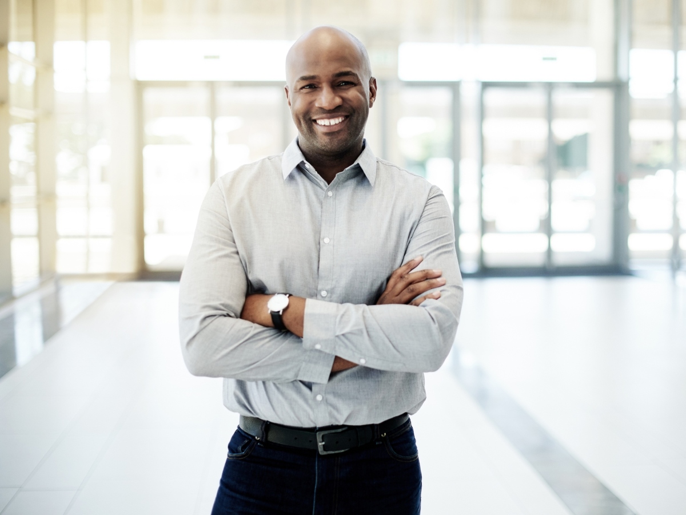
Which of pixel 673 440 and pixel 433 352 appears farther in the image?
pixel 673 440

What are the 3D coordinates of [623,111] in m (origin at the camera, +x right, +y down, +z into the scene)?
(4.14, -2.16, 9.88)

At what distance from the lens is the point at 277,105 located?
955 cm

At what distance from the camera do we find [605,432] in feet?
12.1

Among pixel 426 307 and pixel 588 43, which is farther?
pixel 588 43

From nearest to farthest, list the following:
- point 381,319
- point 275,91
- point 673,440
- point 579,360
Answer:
point 381,319 < point 673,440 < point 579,360 < point 275,91

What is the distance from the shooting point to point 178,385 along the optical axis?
4.52 meters

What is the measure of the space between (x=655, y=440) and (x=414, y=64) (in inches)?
281

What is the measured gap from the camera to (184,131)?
375 inches

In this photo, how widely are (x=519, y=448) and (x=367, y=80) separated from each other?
2.58 meters

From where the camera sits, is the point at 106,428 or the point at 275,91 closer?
the point at 106,428

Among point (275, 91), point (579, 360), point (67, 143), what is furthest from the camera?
point (275, 91)

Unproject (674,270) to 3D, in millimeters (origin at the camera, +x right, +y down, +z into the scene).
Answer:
(4881, 198, 9844)

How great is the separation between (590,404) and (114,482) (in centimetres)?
280

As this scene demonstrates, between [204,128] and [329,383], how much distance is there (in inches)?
340

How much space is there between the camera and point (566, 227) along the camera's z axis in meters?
9.92

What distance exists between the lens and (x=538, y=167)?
9844 mm

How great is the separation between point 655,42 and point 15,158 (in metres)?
8.76

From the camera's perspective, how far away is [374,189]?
59.4 inches

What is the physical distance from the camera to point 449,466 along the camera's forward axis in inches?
129

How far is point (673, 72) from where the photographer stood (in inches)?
391

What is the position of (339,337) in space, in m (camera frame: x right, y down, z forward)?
(-0.01, 0.17, 1.37)

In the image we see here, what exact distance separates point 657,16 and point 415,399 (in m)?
10.2
